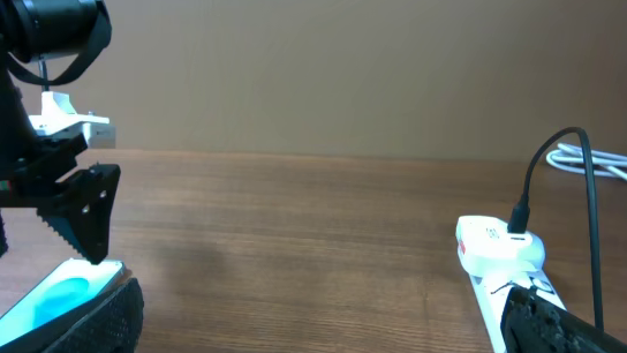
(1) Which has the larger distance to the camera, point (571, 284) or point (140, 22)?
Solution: point (140, 22)
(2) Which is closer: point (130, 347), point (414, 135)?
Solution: point (130, 347)
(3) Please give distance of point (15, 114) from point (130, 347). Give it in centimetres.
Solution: 24.1
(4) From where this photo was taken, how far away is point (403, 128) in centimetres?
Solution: 60.9
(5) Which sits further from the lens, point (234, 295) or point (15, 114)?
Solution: point (234, 295)
